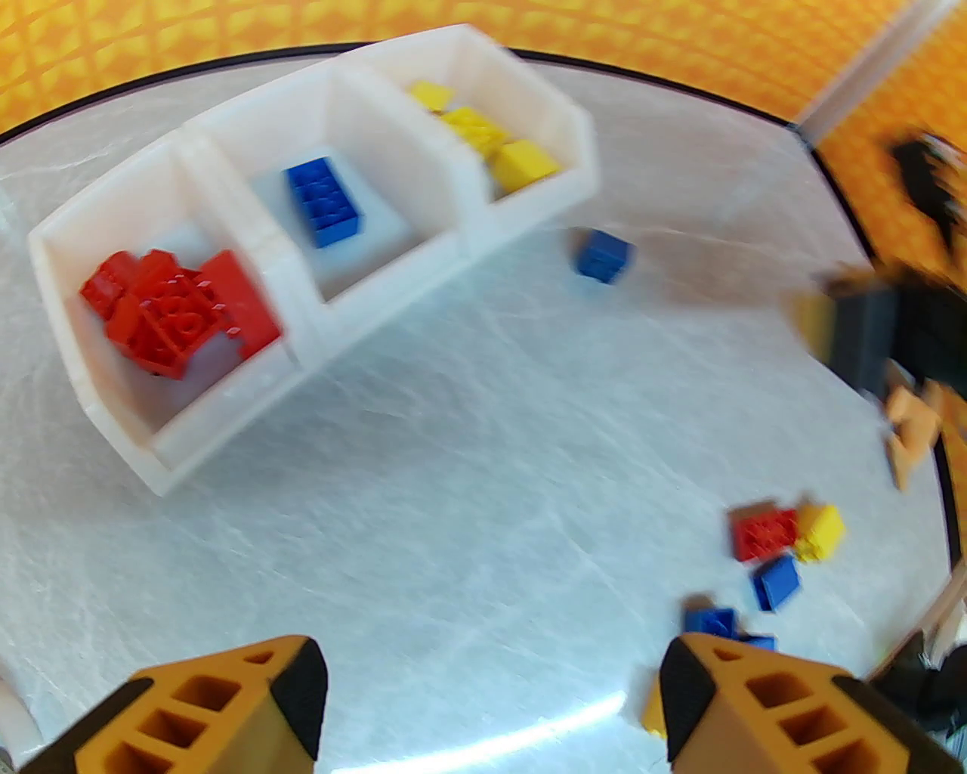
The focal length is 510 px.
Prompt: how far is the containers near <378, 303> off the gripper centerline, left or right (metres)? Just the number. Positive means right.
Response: -0.043

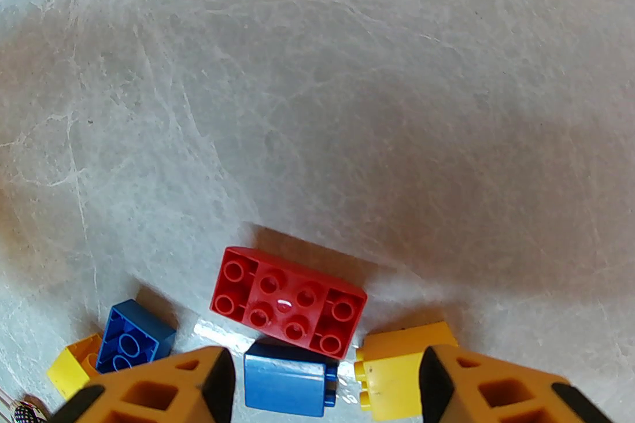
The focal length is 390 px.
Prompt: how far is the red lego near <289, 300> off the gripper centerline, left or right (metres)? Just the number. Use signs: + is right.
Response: -0.014

